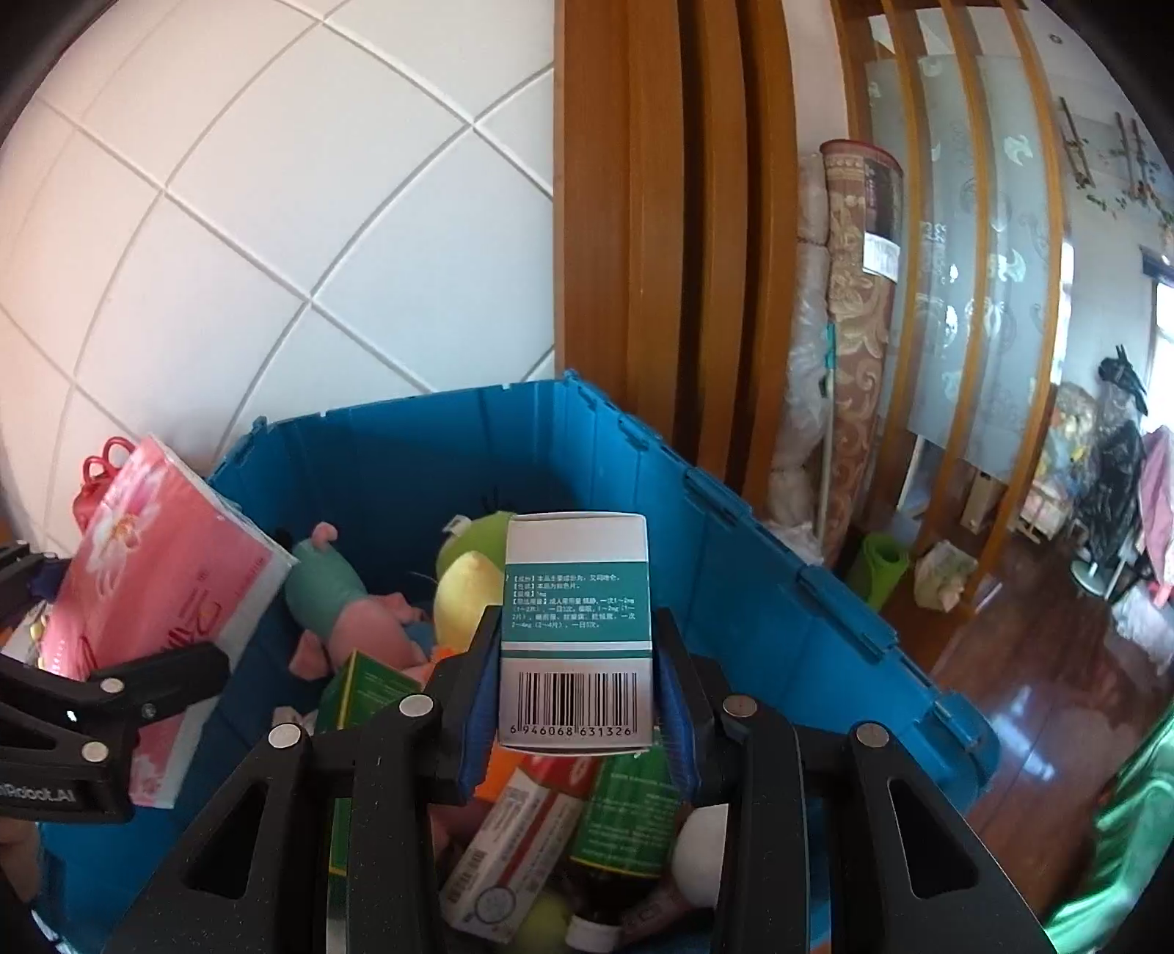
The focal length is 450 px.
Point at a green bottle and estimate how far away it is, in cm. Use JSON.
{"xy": [631, 812], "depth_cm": 18.7}
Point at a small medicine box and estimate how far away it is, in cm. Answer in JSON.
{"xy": [577, 631], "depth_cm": 10.2}
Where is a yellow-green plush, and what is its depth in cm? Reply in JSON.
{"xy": [469, 573], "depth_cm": 28.8}
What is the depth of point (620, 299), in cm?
71.8
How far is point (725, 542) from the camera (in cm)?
26.1
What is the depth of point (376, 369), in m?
0.73
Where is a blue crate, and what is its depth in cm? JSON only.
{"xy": [770, 588], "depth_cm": 22.3}
